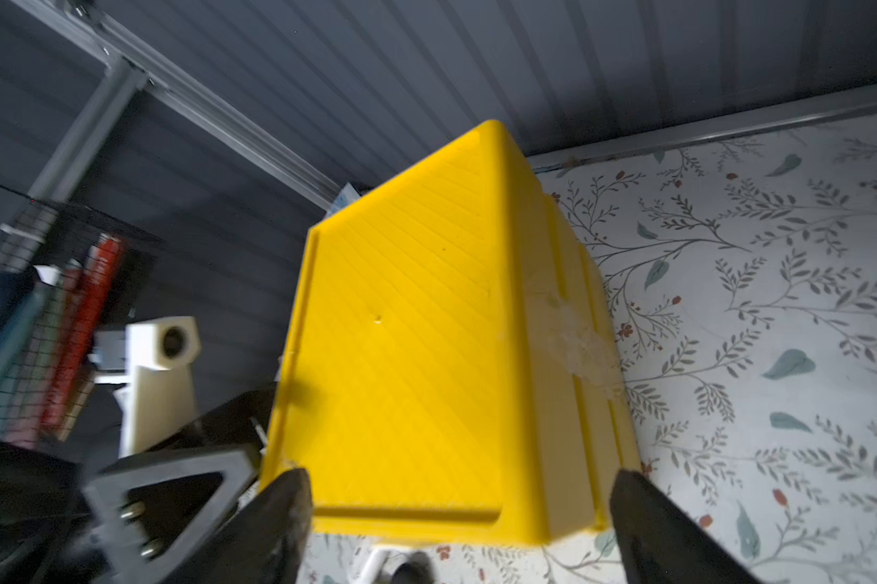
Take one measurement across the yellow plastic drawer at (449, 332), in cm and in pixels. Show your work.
True size ≈ 19.9 cm
Edge pixels: (444, 541), (454, 141)
Size in the image = √((454 − 444)² + (541 − 141)²) = 400 px
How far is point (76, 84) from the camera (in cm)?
49.5
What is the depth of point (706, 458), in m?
0.28
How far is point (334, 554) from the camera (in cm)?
45.1
